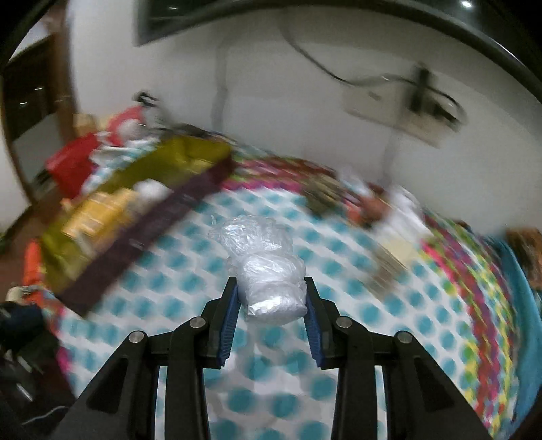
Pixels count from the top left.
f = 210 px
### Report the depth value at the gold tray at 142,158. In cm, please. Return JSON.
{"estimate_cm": 30.8}

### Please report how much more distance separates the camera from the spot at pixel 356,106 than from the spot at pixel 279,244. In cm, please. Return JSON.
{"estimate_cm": 16.3}

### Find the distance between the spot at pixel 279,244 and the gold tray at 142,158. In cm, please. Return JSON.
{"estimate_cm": 33.3}

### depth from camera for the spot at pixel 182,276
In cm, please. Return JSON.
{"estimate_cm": 20.5}

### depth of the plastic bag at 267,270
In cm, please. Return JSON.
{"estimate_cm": 10.3}

